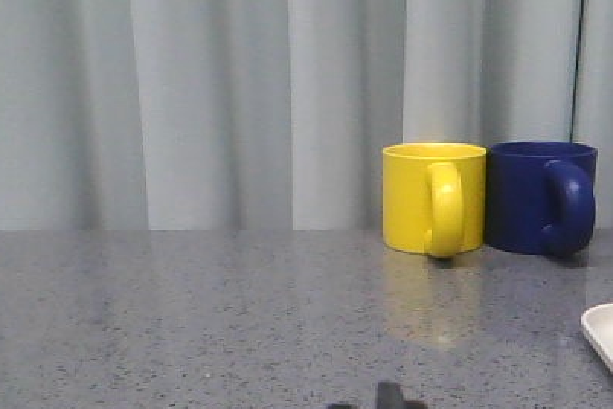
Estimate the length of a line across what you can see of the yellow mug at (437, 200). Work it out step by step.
Physical size: about 8.4 cm
Edges: (383, 200), (484, 200)
Size in the image = 484 - 383 = 101 px
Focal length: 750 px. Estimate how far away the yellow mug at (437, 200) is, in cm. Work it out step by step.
Distance = focal length * physical size / size in the image = 750 * 8.4 / 101 = 62.4 cm
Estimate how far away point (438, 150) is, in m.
0.666
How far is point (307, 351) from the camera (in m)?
0.425
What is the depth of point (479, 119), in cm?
69.1
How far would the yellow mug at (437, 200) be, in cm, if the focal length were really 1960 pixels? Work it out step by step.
Distance = focal length * physical size / size in the image = 1960 * 8.4 / 101 = 163.0 cm
